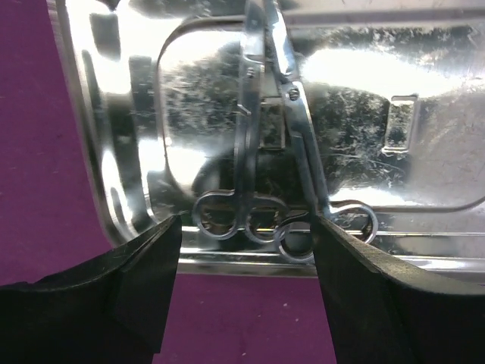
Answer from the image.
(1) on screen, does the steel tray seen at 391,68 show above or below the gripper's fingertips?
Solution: Above
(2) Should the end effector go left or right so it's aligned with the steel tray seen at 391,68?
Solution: right
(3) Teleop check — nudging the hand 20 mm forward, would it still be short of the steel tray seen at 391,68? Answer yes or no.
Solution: Yes
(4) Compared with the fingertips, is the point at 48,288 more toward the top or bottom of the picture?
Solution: Bottom
